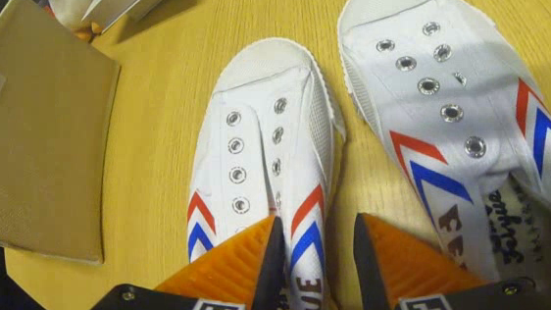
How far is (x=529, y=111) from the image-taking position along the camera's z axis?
100 millimetres

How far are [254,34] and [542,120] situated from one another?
0.232 metres

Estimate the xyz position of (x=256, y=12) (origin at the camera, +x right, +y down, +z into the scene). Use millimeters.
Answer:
(-21, -150, 271)

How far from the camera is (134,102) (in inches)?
12.54

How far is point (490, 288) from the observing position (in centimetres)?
6.9

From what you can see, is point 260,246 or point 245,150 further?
point 245,150

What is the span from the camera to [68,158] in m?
0.270

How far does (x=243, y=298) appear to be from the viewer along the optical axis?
0.094 metres

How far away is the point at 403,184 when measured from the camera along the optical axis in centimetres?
16.4

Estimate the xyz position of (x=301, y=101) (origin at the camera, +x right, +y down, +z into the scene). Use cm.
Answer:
(1.3, -3.0, 15.8)

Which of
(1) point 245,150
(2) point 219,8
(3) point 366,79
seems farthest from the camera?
(2) point 219,8

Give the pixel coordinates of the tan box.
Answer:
(22, 142)

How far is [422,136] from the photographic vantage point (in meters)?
0.122

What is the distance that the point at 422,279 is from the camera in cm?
9.3

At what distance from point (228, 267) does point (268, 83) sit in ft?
0.365

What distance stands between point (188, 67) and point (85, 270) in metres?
0.274

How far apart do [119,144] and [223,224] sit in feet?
0.680

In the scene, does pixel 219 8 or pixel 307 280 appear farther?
pixel 219 8
